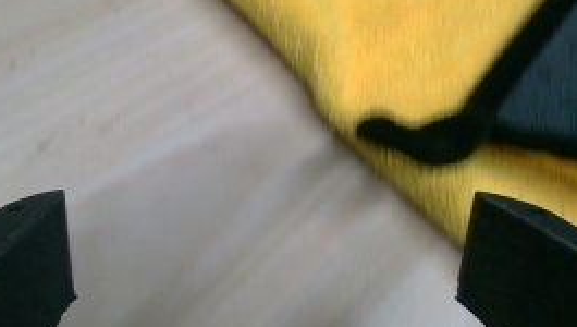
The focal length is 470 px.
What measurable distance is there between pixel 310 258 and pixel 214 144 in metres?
0.05

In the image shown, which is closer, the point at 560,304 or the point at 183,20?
the point at 560,304

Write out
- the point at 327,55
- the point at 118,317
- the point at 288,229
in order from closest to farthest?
the point at 118,317
the point at 288,229
the point at 327,55

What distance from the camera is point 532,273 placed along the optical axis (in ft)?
0.28

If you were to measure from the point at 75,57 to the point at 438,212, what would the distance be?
0.13 meters

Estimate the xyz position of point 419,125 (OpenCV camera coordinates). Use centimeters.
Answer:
(4.0, -1.2, 15.5)

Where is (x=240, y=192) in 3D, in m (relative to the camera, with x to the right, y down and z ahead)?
(-0.015, 0.009, 0.142)

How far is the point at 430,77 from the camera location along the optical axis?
0.17m

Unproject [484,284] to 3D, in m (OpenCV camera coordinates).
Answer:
(0.037, 0.023, 0.095)

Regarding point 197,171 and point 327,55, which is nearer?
point 197,171

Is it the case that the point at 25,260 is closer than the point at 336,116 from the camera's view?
Yes

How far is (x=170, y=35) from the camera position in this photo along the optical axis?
0.545 feet

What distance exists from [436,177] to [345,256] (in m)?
0.04

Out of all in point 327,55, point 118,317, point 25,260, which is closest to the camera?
point 25,260

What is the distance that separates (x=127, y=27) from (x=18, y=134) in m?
0.06

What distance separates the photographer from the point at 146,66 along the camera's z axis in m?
0.16

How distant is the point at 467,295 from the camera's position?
99 millimetres

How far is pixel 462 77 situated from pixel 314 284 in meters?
0.09

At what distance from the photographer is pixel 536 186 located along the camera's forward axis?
0.518 ft

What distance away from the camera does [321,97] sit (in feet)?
0.53

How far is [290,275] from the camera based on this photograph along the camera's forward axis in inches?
5.24

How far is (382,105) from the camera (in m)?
0.16
